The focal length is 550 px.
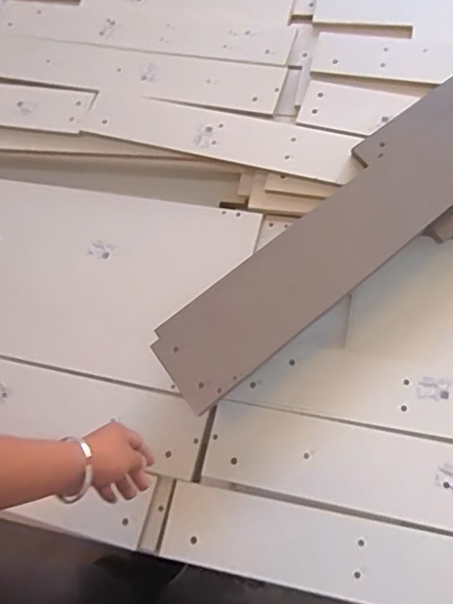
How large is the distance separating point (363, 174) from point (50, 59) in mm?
825

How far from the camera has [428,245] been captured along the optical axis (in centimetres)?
99.4

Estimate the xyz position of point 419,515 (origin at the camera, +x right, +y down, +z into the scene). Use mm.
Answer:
(313, 340, 895)

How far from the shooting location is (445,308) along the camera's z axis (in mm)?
971

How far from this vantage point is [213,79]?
1.205 meters

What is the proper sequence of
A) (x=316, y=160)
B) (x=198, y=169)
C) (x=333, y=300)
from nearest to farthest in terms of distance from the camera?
(x=333, y=300), (x=316, y=160), (x=198, y=169)

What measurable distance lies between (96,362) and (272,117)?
615 mm

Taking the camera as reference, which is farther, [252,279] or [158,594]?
[158,594]

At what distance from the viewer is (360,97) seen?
3.606 feet

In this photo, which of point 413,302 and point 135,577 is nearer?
point 413,302

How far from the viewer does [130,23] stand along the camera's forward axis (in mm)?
1313

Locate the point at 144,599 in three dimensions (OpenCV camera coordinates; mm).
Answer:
(-148, 562, 1157)

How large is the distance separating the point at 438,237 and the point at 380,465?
403 millimetres

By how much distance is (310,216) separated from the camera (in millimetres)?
997

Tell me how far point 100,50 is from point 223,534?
42.71 inches

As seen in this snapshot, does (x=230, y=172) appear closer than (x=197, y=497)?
No

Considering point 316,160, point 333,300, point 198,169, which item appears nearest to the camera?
point 333,300

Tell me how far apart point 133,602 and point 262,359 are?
1.867 feet

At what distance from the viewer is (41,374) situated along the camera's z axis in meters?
1.138

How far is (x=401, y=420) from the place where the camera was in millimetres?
941

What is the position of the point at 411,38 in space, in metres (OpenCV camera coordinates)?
(0.411, -0.589, 1.125)

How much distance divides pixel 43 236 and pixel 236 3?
71.4 cm

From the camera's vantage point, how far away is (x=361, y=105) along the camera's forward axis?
1.088 meters
